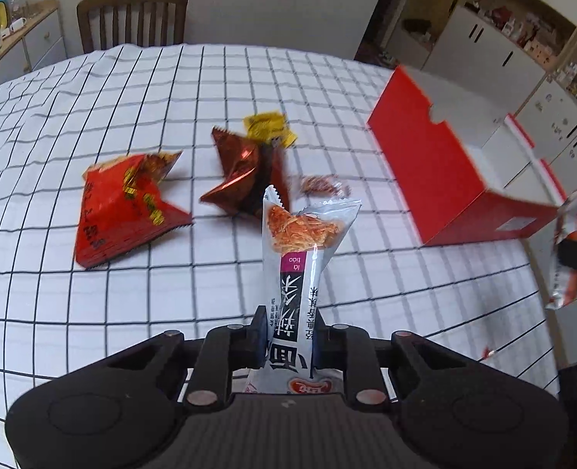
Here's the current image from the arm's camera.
Please tell me the depth of point (436,167) as seen from the camera. Answer in cm. Answer in JSON.
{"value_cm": 25.7}

Please tell me the depth of point (436,101) as seen from the camera. Answer in cm. Answer in JSON.
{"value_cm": 34.3}

Please tell me the depth of point (289,343) as seen from the camera. Answer in cm. Answer in JSON.
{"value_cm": 11.1}

